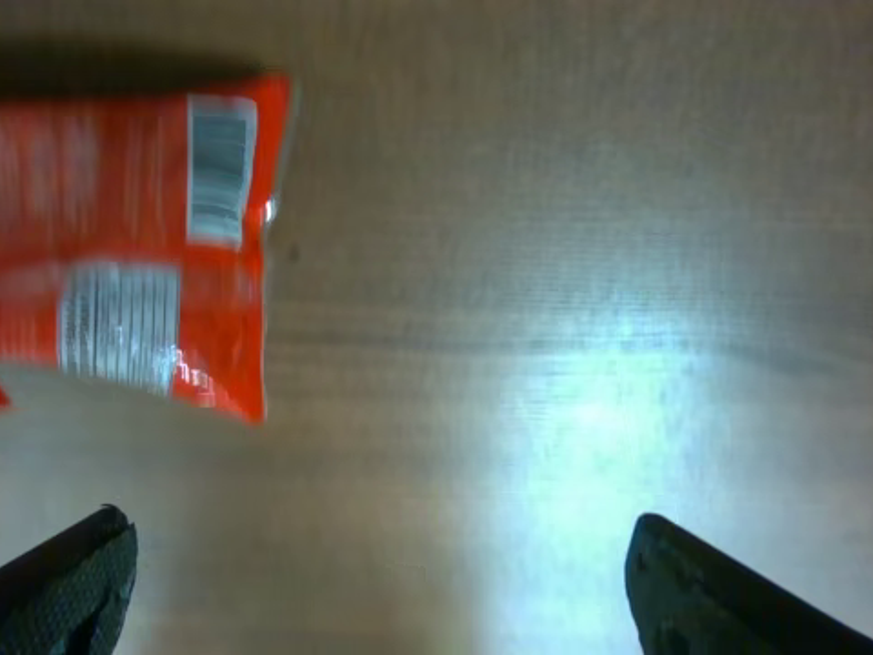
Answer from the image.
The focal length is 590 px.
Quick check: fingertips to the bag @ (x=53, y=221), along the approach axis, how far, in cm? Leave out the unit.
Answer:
11.8
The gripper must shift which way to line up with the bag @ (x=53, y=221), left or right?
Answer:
left
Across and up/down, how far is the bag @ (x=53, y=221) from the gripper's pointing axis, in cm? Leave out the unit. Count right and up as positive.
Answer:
-10.8, 2.2
